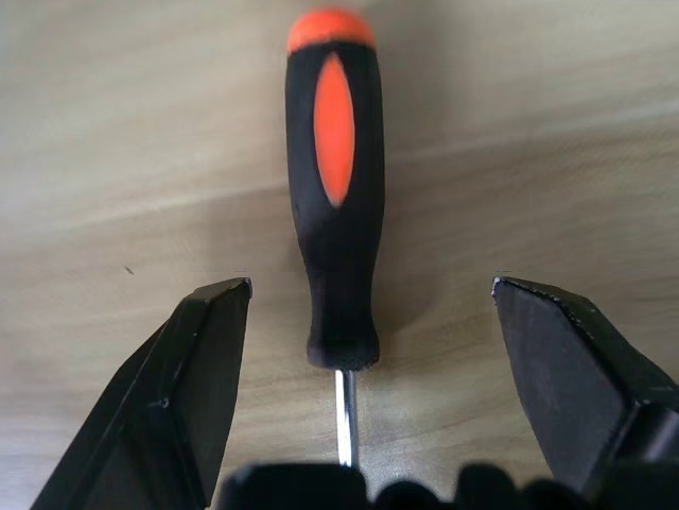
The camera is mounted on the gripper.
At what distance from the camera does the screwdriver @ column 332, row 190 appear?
103 millimetres
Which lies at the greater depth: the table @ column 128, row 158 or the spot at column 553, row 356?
the table @ column 128, row 158
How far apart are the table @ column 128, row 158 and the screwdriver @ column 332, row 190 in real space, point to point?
82 millimetres
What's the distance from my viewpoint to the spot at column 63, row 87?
146 millimetres
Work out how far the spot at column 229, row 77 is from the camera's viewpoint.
134 millimetres
